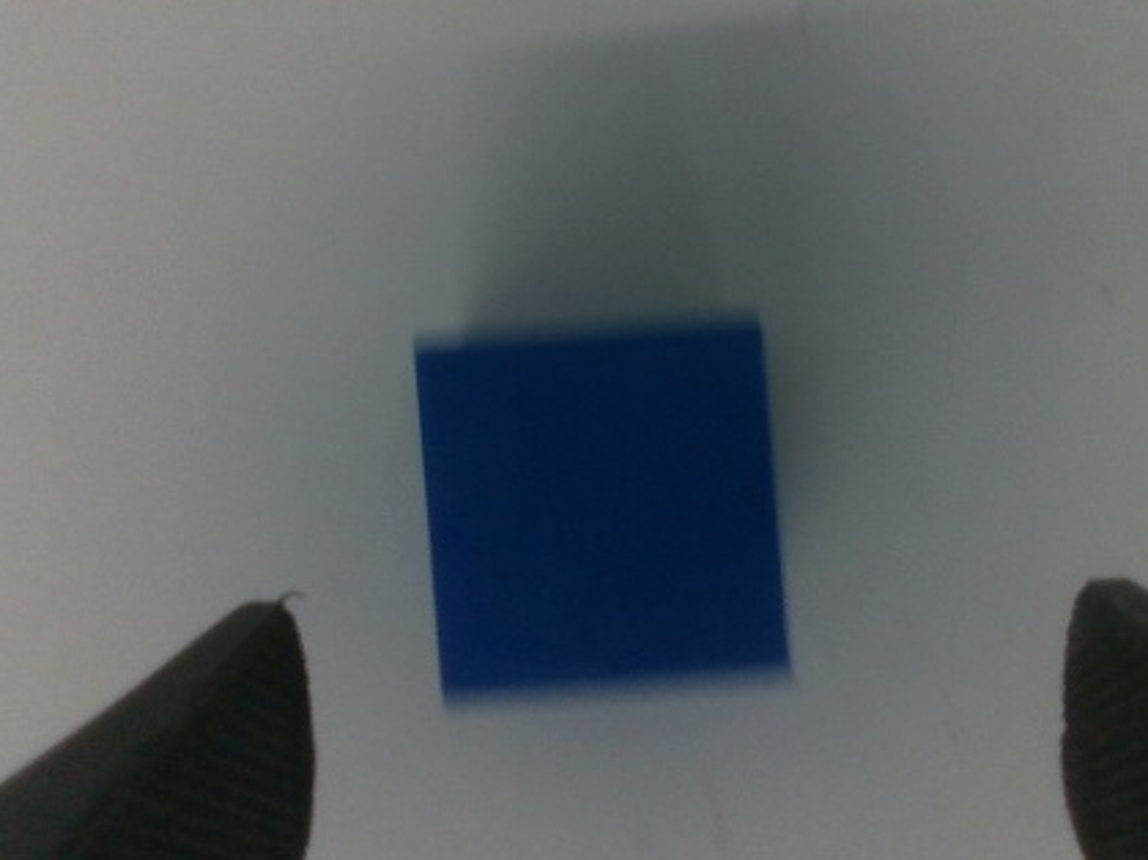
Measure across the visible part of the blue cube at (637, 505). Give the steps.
Actual size: about 5.1 cm
Edges: (429, 522), (773, 495)
Size in the image = sqrt((773 - 429)^2 + (522 - 495)^2) = 345 px
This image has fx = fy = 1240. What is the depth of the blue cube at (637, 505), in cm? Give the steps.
Distance = focal length * actual size / size in the image = 1240 * 5.1 / 345 = 18.3 cm
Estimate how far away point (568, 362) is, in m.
0.186
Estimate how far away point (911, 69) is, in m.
0.225
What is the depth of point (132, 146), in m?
0.222
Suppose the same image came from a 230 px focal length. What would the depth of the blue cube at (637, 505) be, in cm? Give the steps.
Distance = focal length * actual size / size in the image = 230 * 5.1 / 345 = 3.4 cm
